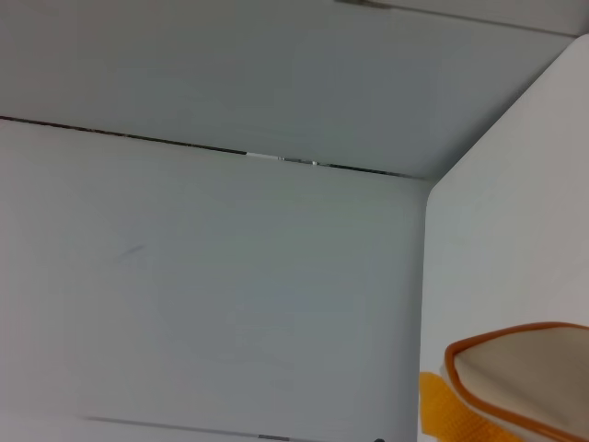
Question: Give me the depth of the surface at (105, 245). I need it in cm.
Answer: roughly 85.6 cm

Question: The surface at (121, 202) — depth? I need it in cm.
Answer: roughly 87.3 cm

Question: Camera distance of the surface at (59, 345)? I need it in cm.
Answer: roughly 81.6 cm

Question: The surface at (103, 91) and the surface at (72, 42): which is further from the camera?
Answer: the surface at (103, 91)

